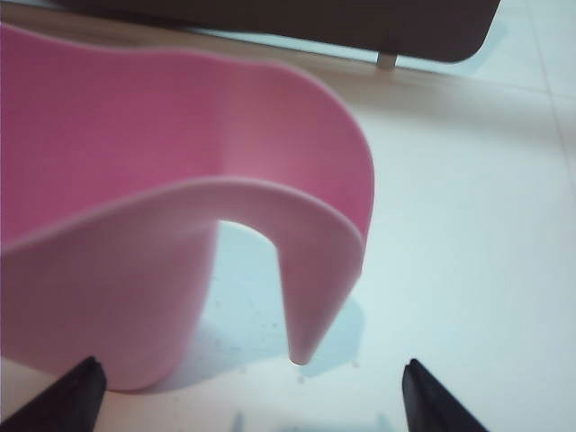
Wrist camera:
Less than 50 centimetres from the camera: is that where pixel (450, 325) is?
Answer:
Yes.
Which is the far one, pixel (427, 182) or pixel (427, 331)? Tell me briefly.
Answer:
The more distant is pixel (427, 182).
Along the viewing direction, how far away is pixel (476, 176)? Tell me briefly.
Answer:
Looks like 40.3 centimetres.
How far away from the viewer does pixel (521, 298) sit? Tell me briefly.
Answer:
Pixel (521, 298) sits about 31.7 centimetres away.
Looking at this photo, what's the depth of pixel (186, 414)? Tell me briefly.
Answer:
I'd say 25.5 centimetres.
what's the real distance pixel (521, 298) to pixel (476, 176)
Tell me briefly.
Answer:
Around 13.3 centimetres, point to point.
